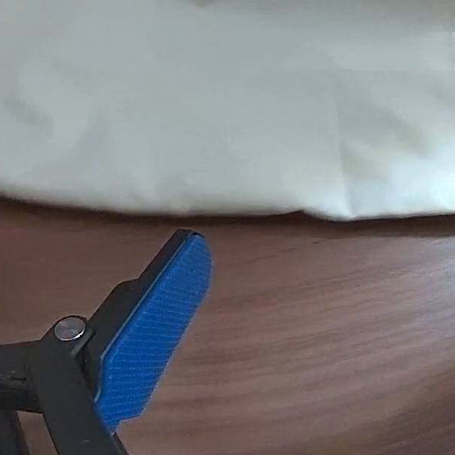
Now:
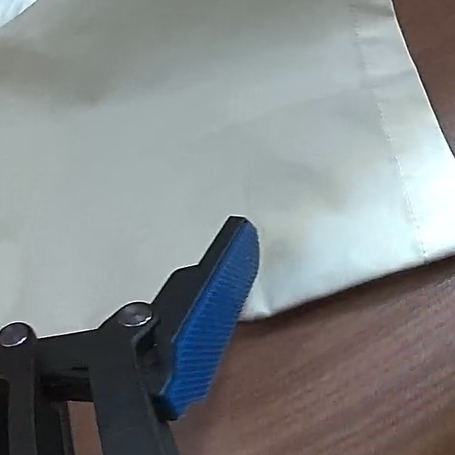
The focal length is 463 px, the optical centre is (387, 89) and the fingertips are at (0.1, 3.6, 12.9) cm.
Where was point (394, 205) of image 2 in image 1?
out of view
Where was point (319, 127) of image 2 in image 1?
[411, 94]
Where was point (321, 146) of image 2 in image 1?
[412, 108]
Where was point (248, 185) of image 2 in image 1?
[336, 119]
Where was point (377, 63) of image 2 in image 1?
out of view
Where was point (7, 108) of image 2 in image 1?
out of view
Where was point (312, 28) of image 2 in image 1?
[417, 19]
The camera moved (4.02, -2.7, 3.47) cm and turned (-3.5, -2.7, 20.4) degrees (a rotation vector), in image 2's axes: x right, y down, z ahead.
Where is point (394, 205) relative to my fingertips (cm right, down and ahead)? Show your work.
Match in image 1: out of view, so can't triangulate
Depth by eye ≈ 12.8 cm
Right of the camera = (x - centre x) × depth / focal length = (394 - 387) × 12.8 / 463 = 0.2 cm
Down from the camera = (y - centre y) × depth / focal length = (205 - 89) × 12.8 / 463 = 3.2 cm
From the fingertips = (right, down, depth) - fingertips = (0.2, 3.2, 12.8) - (0.1, 3.6, 12.9) = (0.1, -0.4, -0.1) cm
Between the fingers? yes
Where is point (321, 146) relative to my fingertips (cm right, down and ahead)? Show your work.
Match in image 1: (412, 108)
Lens distortion: small
With the camera's turn undone = (412, 108) rotated by (3.5, 2.7, -20.4) degrees = (434, 67)
Shift in x = 434 - 321 = 113 px
Pixels from centre = 434 - 387 = 47 px
Depth = (focal length × move right - pixels from centre × move ahead) / shift = (463 × 4.02 - 47 × 3.47) / 113 = (1861.26 - 163.09) / 113 = 1698.17 / 113 = 15.0 cm
Right of the camera = (x - centre x) × depth / focal length = (321 - 387) × 15.0 / 463 = -2.1 cm
Down from the camera = (y - centre y) × depth / focal length = (146 - 89) × 15.0 / 463 = 1.8 cm
From the fingertips = (right, down, depth) - fingertips = (-2.1, 1.8, 15.0) - (0.1, 3.6, 12.9) = (-2.2, -1.8, 2.1) cm
Between the fingers? no
